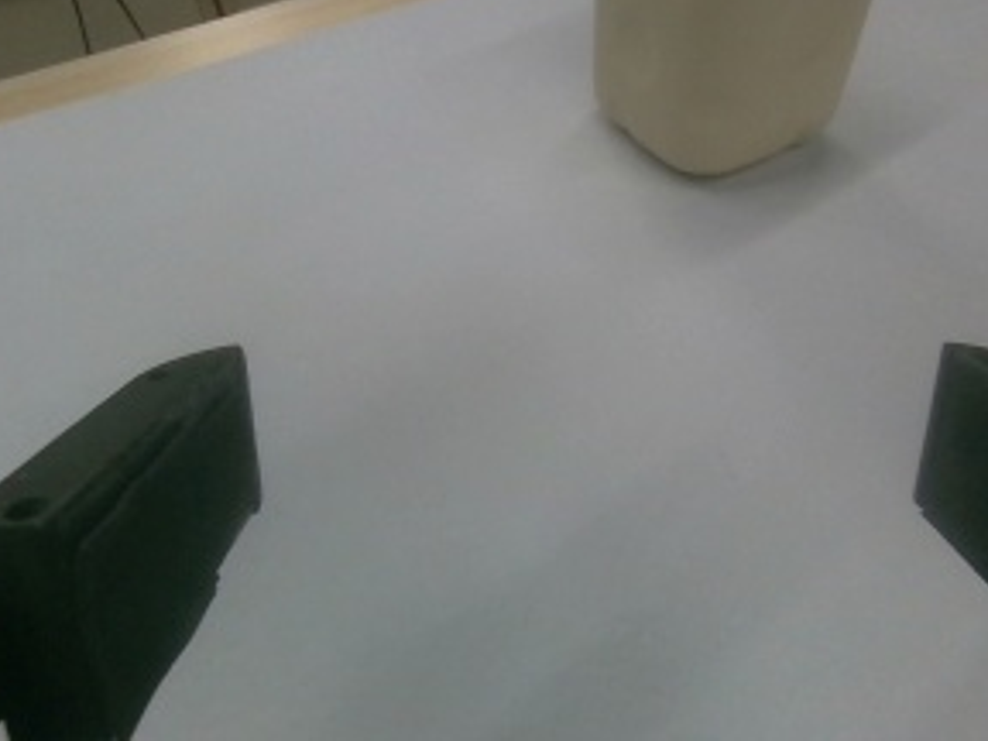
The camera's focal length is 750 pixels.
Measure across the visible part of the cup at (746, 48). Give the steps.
True size ≈ 9.6 cm
Endpoints: (595, 48), (855, 48)
Apparent size = 855 - 595 = 260 px
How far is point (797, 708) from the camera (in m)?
0.162
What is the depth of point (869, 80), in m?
0.342
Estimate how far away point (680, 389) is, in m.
0.223
